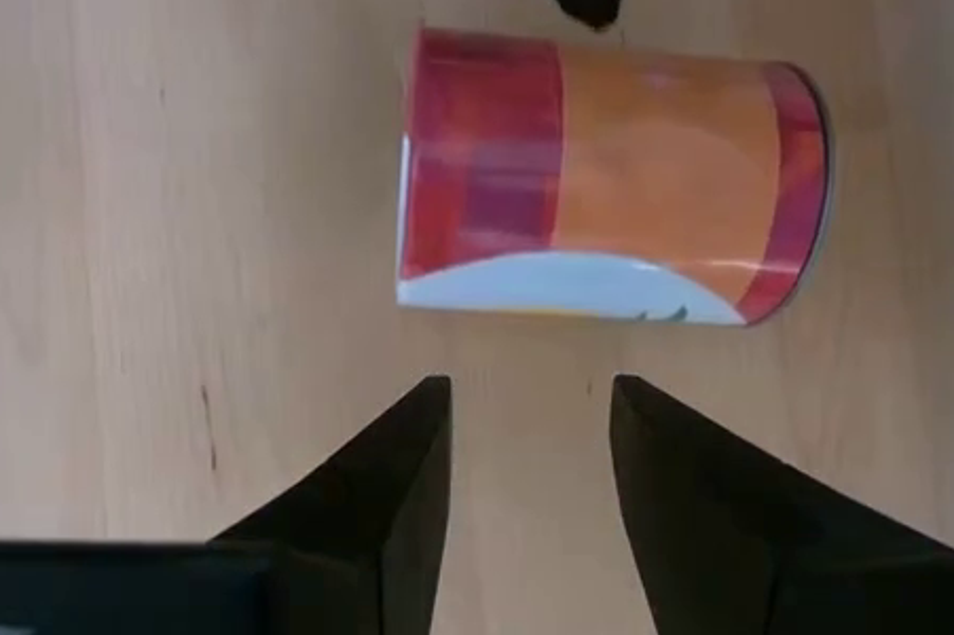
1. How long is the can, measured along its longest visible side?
88 millimeters
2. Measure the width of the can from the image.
56 millimeters
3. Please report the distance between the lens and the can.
133 millimeters
